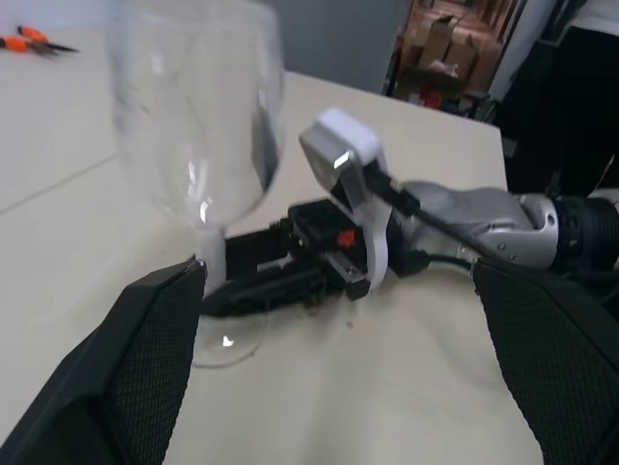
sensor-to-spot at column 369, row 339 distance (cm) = 26.8
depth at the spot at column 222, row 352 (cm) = 23.9
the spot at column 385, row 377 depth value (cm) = 24.7
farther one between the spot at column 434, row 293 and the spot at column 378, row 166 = spot at column 434, row 293
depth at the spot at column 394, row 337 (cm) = 27.4
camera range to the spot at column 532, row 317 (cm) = 7.8
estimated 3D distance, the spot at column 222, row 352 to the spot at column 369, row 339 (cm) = 9.9
